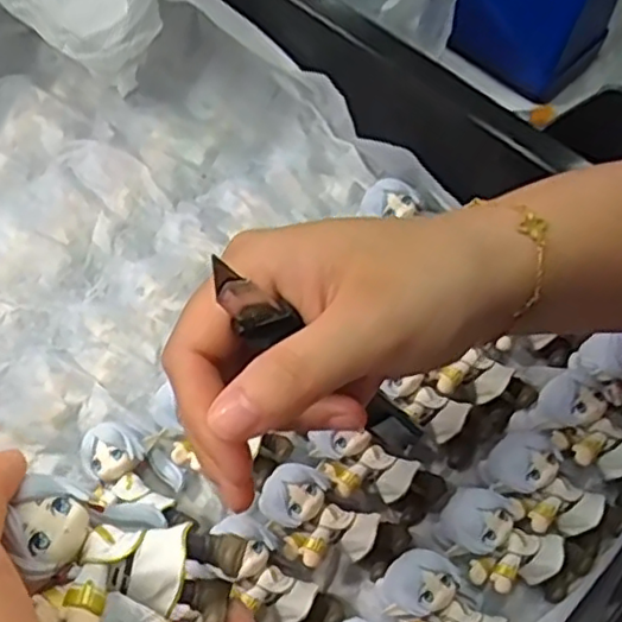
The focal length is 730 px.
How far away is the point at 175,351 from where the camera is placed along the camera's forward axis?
0.670 ft

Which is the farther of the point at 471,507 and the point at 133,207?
the point at 133,207

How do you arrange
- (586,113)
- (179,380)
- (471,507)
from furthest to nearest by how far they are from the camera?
(586,113) → (471,507) → (179,380)

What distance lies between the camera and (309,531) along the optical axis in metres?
0.298

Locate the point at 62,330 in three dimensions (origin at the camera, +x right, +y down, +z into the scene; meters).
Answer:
(-0.120, 0.010, 0.348)

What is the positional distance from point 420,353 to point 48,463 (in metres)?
0.192

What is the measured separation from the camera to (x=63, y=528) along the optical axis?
0.158 m

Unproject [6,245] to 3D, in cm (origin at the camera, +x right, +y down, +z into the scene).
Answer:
(-15.4, -3.2, 37.0)

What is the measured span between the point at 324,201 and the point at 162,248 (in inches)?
3.56

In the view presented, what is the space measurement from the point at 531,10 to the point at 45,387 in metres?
0.348

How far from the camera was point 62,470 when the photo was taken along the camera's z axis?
0.316 meters

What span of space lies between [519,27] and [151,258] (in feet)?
0.858

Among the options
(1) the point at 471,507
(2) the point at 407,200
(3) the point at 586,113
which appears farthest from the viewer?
(3) the point at 586,113

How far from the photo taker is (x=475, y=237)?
0.224 m

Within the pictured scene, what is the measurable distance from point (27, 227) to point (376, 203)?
0.175 metres

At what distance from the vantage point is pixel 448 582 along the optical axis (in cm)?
28.1

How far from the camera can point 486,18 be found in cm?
49.7

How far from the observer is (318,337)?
191 millimetres

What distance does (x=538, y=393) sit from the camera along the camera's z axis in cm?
35.5

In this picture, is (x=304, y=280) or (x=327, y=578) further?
(x=327, y=578)

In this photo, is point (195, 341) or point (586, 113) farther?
point (586, 113)

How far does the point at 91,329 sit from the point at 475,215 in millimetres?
193

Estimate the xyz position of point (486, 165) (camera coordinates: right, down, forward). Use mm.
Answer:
(79, -62, 375)
